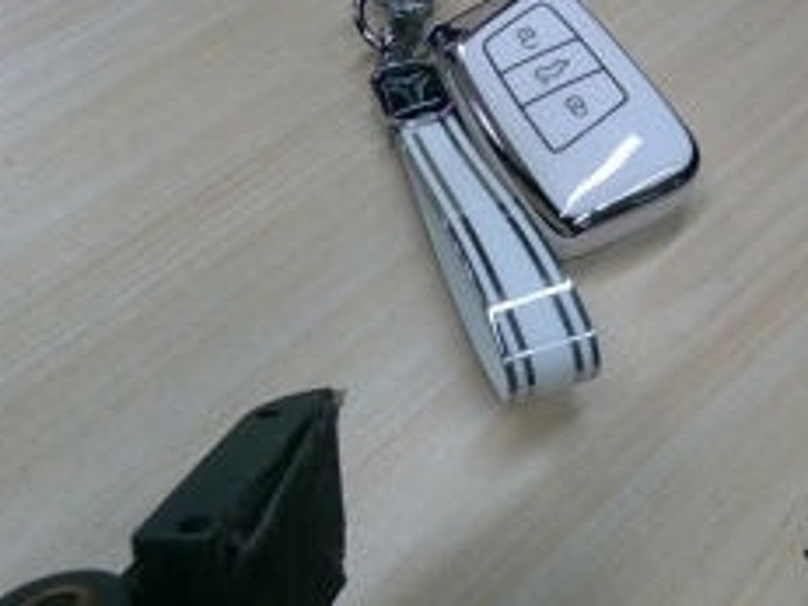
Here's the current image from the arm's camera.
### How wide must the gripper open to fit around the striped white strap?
0.7 in

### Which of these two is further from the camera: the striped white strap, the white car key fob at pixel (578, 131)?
the white car key fob

